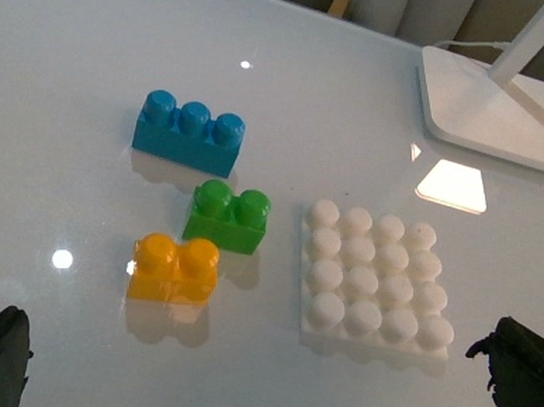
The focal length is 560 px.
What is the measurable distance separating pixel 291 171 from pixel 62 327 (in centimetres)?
27.2

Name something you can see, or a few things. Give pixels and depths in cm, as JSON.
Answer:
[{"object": "green brick", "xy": [229, 216], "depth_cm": 45.0}, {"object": "yellow block", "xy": [172, 267], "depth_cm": 39.6}]

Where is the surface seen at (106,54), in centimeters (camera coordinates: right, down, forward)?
(-17.8, -16.1, 58.8)

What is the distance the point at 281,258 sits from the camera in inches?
19.50

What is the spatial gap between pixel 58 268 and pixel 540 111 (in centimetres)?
64.1

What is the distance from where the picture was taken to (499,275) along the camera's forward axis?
57.3cm

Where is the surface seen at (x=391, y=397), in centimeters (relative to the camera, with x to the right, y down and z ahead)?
(9.2, 15.2, 44.7)

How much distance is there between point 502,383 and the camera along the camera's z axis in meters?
0.10

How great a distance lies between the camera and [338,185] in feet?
1.88

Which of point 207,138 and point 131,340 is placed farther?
point 207,138

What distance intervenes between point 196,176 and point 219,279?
0.11m

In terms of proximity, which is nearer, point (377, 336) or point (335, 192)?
point (377, 336)

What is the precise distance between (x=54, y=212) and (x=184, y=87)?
0.702ft

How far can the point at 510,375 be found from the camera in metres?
0.10

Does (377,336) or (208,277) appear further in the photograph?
(377,336)

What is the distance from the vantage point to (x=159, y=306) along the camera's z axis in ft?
1.41

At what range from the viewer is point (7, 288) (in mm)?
395

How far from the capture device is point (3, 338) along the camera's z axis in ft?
0.27
